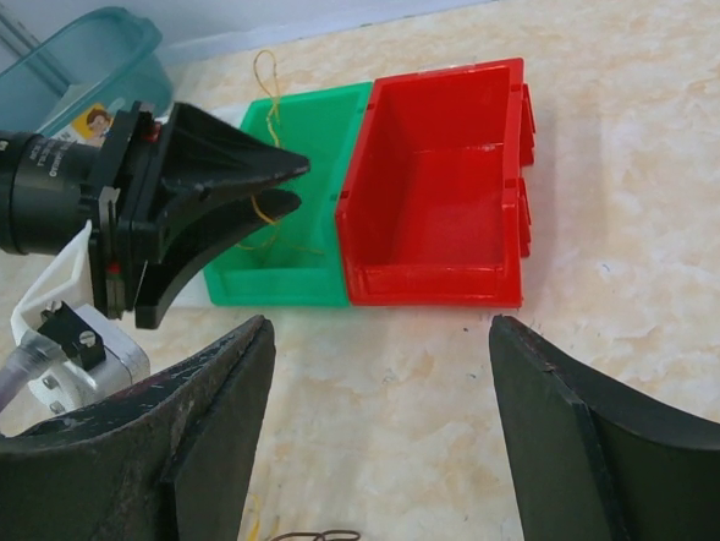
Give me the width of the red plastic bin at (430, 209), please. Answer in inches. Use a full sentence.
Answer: Measured across, the red plastic bin at (430, 209) comes to 4.8 inches.
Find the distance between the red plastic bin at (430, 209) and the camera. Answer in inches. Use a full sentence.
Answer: The red plastic bin at (430, 209) appears at a camera distance of 17.2 inches.
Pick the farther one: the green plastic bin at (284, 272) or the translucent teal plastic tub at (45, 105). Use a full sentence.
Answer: From the camera's viewpoint, the farther of the green plastic bin at (284, 272) and the translucent teal plastic tub at (45, 105) is the translucent teal plastic tub.
